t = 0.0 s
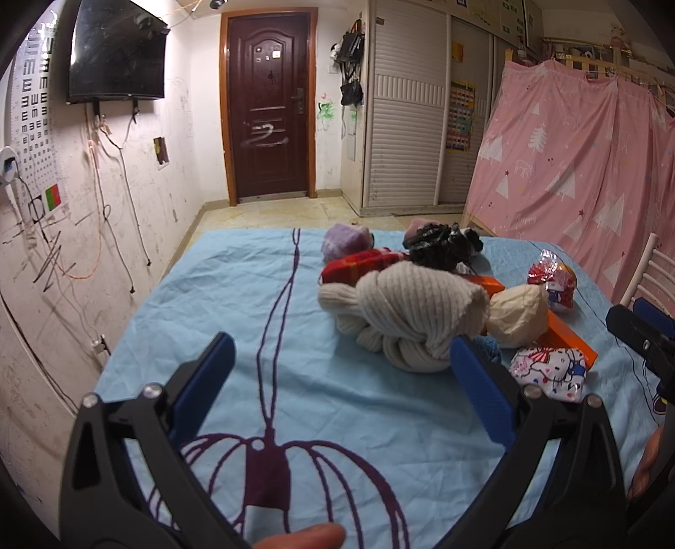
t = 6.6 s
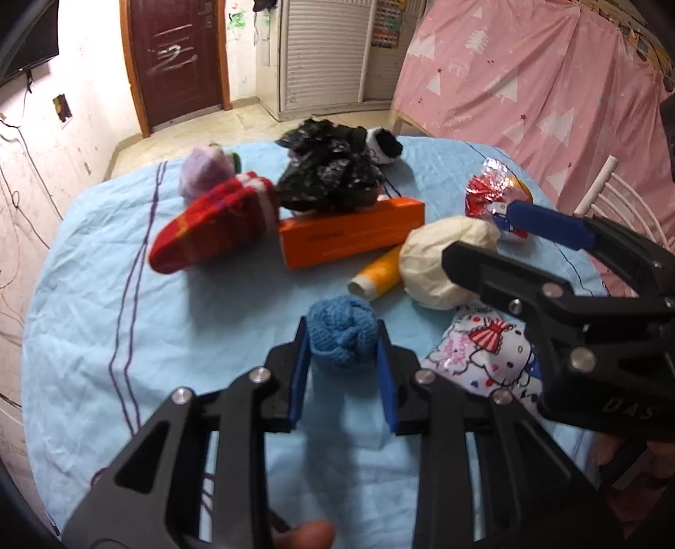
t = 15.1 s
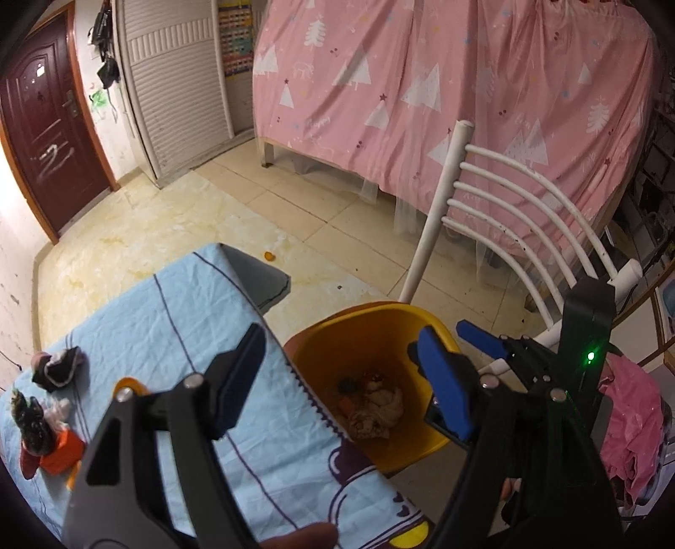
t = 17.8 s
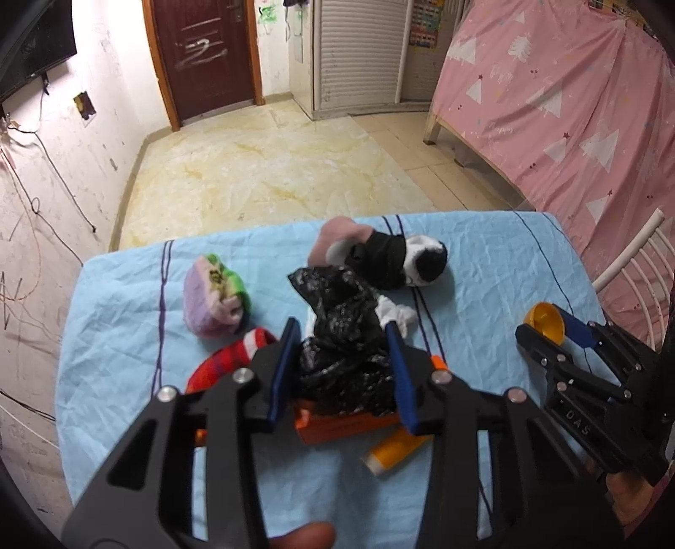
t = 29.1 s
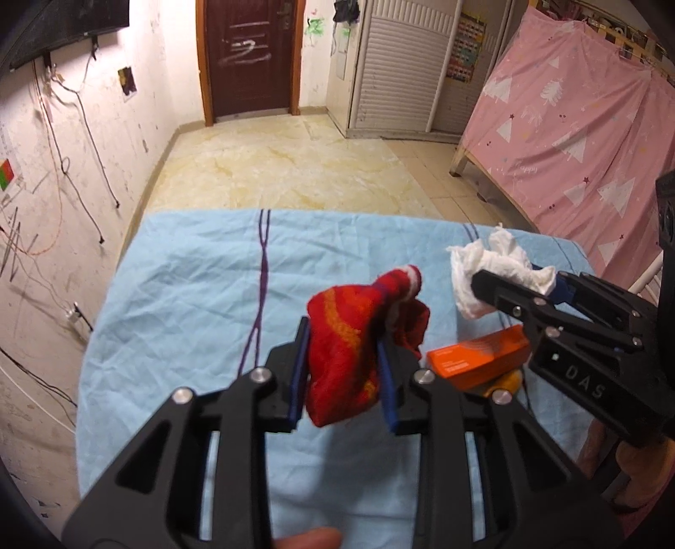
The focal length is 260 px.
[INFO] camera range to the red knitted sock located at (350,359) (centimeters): 8.9
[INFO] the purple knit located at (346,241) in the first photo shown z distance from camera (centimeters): 24.7
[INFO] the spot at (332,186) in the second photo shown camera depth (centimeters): 12.8
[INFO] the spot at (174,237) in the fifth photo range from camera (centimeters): 19.8
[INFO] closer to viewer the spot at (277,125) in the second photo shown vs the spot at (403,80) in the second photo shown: spot at (403,80) in the second photo shown
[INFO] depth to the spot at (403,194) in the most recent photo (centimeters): 152.4
